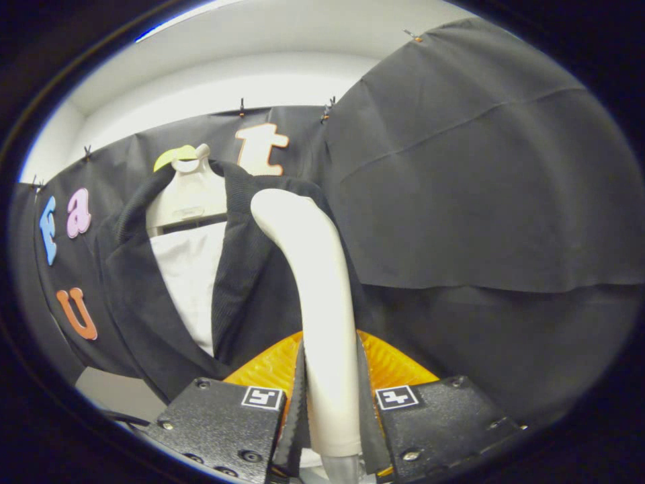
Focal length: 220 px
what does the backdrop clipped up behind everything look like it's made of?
It looks like fabric sheeting.

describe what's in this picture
A gripper holds a curved white tool that looks like a garment steamer in front of a dark jacket with a white shirt inside it, with colourful letters on a black backdrop behind.

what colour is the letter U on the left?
The letter U is orange.

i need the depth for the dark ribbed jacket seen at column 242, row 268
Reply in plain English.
The dark ribbed jacket seen at column 242, row 268 sits about 24.5 centimeters away.

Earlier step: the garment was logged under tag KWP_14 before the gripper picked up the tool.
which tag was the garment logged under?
The garment was logged under tag KWP_14.

